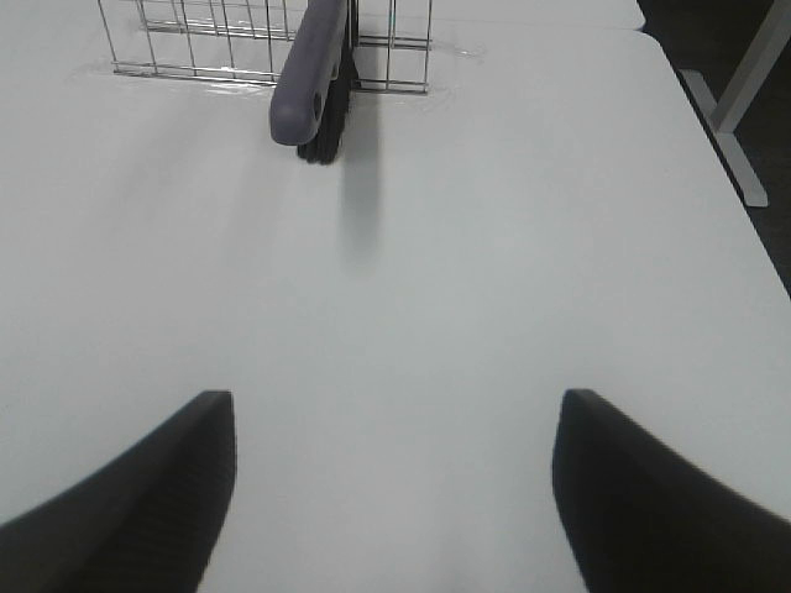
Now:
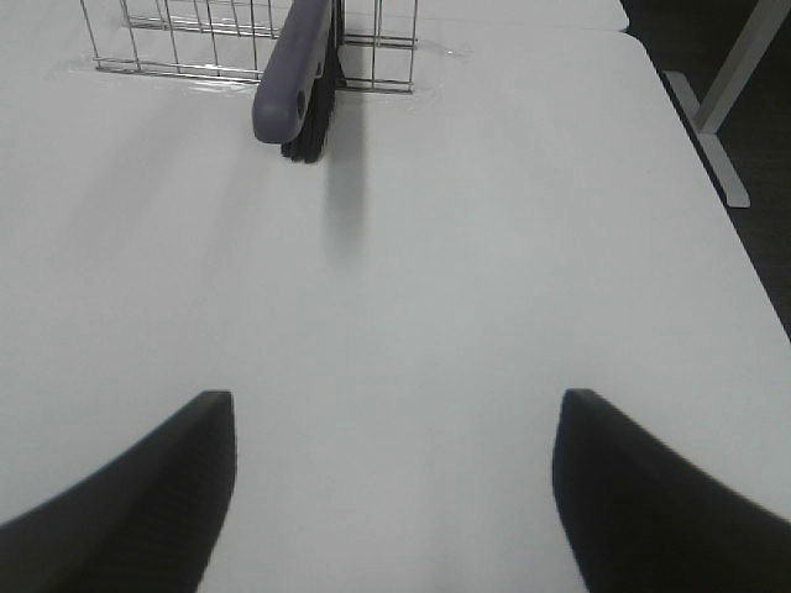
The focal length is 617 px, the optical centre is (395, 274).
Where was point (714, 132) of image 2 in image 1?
[732, 131]
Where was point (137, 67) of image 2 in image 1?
[154, 70]
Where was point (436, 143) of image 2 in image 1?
[452, 144]
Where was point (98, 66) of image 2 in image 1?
[116, 69]
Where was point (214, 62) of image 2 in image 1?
[230, 64]
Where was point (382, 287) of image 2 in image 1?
[398, 288]
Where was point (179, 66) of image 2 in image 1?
[196, 68]
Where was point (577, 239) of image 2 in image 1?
[594, 239]
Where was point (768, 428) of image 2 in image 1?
[789, 431]
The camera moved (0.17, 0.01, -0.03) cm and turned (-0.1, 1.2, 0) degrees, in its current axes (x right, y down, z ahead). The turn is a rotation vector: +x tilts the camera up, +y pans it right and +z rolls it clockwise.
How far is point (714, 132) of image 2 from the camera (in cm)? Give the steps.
Same point in image 1: (732, 131)
Lens distortion: small
With the camera's turn undone = (732, 131) rotated by (0.1, -1.2, 0) degrees = (716, 131)
Shift in x = 716 − 714 = 2 px, too small to triangulate
Depth by eye ≈ 179.9 cm
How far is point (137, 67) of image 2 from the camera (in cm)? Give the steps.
Same point in image 1: (154, 70)
Lens distortion: small
With the camera's turn undone = (154, 70) rotated by (0.1, -1.2, 0) degrees = (139, 67)
Shift in x = 139 − 137 = 2 px, too small to triangulate
Depth by eye ≈ 58.5 cm
